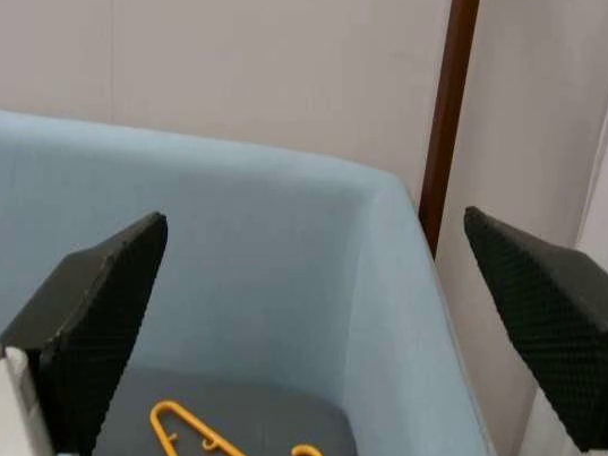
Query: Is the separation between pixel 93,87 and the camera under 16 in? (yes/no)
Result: no
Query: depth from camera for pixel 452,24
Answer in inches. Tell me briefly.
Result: 26.9 in or so.
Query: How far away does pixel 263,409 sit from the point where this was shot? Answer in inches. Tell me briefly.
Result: The camera is 26.1 in from pixel 263,409.
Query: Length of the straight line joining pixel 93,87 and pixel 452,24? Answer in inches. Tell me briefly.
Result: Around 29.7 in.
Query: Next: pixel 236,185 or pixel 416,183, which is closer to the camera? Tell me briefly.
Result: Looks like pixel 236,185.
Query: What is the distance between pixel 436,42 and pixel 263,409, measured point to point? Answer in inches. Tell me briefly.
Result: It's about 26.7 in.
